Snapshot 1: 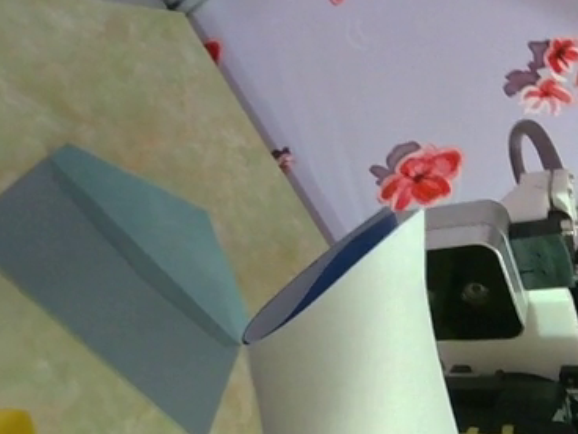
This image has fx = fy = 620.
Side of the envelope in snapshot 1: left.
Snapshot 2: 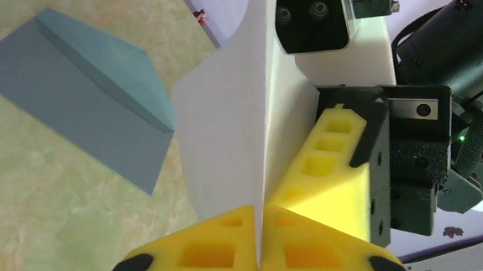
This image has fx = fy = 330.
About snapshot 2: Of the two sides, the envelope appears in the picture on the left.
